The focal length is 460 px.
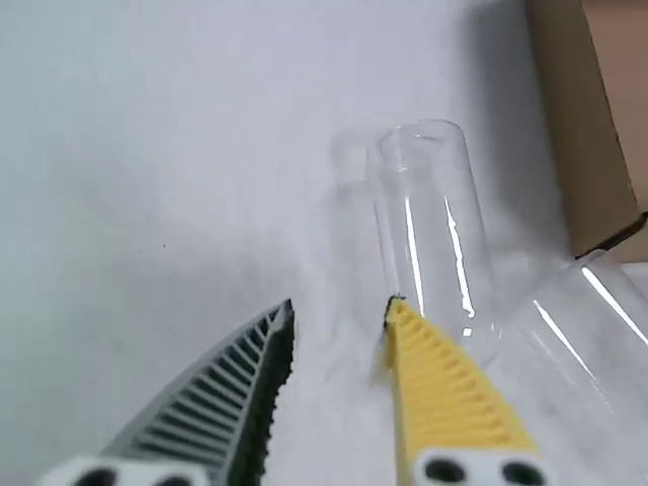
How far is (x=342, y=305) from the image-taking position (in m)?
0.197

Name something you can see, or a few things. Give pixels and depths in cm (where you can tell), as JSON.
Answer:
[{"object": "table", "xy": [153, 152], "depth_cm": 23.2}, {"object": "clear bottle", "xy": [430, 238]}, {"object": "cardboard box", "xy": [582, 122], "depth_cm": 18.3}]

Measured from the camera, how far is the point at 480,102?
22.6cm

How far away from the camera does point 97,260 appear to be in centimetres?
21.3

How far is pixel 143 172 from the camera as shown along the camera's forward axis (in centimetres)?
22.8

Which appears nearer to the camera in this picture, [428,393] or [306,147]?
[428,393]

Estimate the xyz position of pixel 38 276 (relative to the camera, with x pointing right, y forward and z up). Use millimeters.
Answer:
(-133, 213, -15)

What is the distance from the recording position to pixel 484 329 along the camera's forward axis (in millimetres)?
188

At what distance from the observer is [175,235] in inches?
8.45

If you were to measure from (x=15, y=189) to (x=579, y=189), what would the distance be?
0.264 metres

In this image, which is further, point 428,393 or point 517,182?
point 517,182

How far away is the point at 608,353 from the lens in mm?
182

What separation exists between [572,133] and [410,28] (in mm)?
104

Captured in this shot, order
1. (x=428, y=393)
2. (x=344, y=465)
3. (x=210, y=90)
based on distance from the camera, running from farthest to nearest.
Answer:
(x=210, y=90) → (x=344, y=465) → (x=428, y=393)

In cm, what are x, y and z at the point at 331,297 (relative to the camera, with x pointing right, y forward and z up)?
(0.3, 19.9, -2.3)

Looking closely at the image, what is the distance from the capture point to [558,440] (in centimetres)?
17.3

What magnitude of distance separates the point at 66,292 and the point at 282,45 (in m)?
0.166

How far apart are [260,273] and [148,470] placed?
0.438 feet
